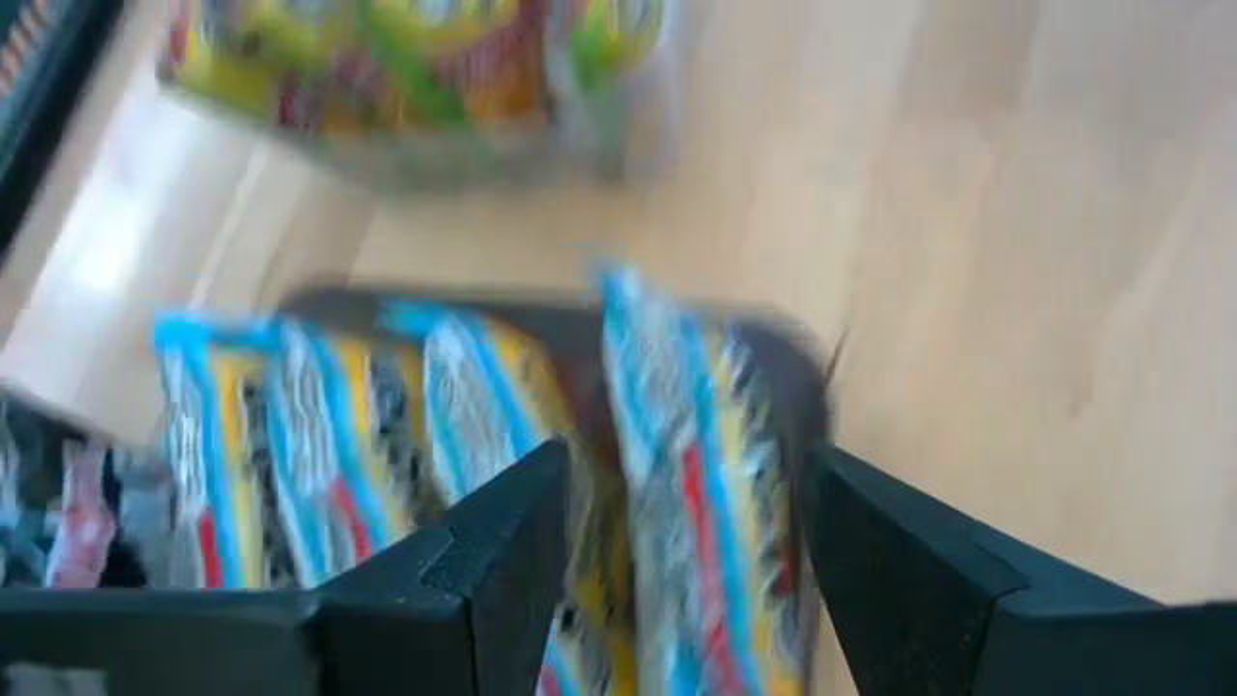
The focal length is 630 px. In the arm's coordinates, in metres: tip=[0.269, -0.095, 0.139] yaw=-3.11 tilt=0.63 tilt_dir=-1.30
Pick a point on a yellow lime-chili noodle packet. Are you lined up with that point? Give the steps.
Yellow lime-chili noodle packet: pixel (706, 435)
Spot straight below the gripper: (715, 496)
Error right in the image ≈ 0.001 m
Error up in the image ≈ 0.013 m
Image right, in the arm's axes = (cos(yaw), sin(yaw)) = (cos(-3.11), sin(-3.11)) = (-1.000, -0.032)
Image up, in the arm's axes = (-sin(yaw), cos(yaw)) = (0.032, -1.000)
Move = error right × image right + error up × image up = 0.001 × (-1.000, -0.032) + 0.013 × (0.032, -1.000) = (-0.001, -0.013) m
Target = tip + move = (0.269, -0.095) + (-0.001, -0.013) = (0.268, -0.108) m
Distance to move = √((-0.001)² + (-0.013)²) = 0.013 m
Lined up (within 0.02 m)? 0.013 < 0.02, so yes
